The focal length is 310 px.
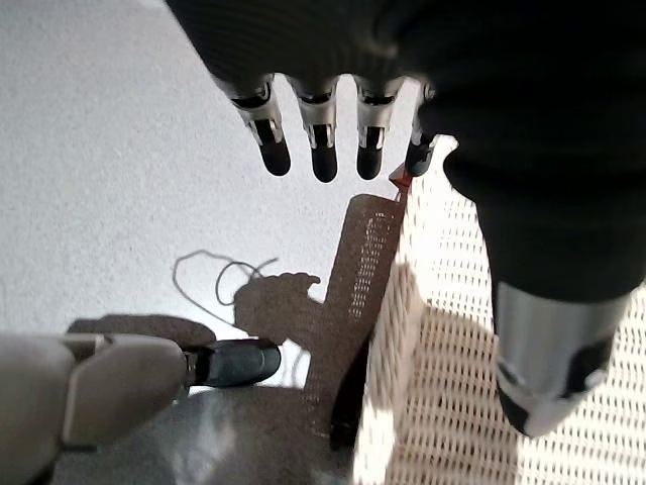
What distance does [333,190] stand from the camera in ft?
1.91

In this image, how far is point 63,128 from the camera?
497 millimetres

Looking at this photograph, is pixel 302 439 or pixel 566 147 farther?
pixel 302 439

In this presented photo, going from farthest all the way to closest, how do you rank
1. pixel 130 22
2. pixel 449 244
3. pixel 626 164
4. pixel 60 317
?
1. pixel 130 22
2. pixel 60 317
3. pixel 449 244
4. pixel 626 164

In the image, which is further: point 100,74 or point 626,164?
point 100,74

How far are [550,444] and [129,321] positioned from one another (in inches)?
19.77

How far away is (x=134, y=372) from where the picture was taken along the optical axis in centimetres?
23.4

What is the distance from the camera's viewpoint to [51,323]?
1.428 ft

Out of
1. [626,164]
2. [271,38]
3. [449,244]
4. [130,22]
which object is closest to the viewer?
[626,164]

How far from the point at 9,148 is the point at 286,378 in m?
0.55

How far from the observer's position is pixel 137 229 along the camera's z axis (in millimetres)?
485

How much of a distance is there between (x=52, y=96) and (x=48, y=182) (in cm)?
15.3

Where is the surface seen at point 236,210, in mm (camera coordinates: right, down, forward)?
(-154, -84, 528)

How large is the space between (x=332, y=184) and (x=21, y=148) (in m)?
0.49

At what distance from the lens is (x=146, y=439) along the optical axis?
1.448 feet

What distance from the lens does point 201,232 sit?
0.51 m

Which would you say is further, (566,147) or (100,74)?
(100,74)

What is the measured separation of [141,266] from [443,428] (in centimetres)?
45.8

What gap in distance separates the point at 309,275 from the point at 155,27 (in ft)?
1.74

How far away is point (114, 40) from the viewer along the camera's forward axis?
55.1cm

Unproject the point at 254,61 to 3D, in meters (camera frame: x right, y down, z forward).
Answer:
(-0.018, -0.048, 0.077)

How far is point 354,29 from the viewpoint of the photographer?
63 millimetres

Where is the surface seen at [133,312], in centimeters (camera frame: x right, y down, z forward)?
(-28.4, 7.6, 46.2)
